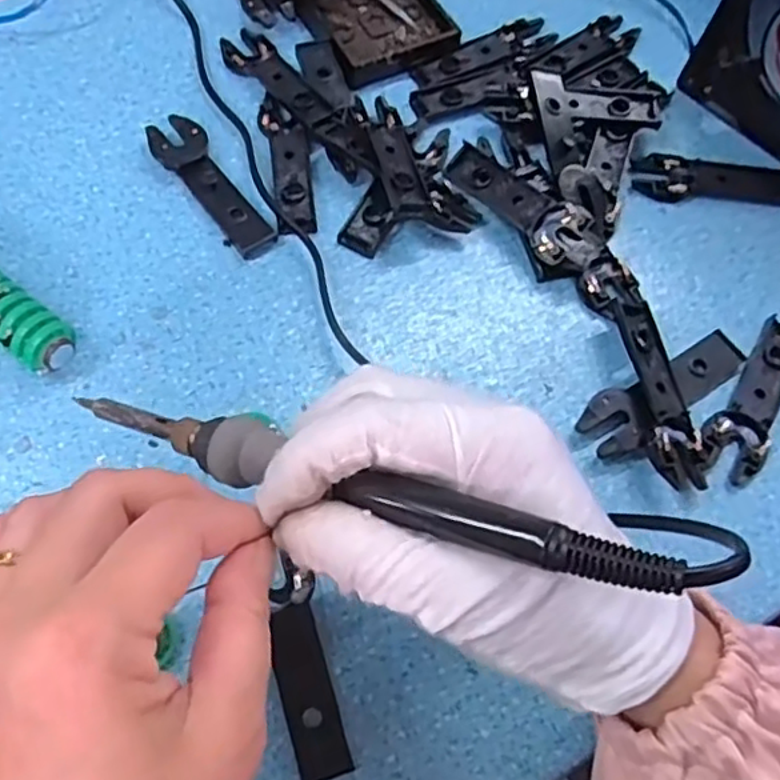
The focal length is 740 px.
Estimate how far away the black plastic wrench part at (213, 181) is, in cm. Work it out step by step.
Edge pixels: (154, 125), (264, 253)
Actual span ~ 8.6 cm
Span in pixels = sqrt((264 - 154)**2 + (253 - 125)**2) = 169 px
Distance = focal length * actual span / span in pixels = 740 * 8.6 / 169 = 37.7 cm
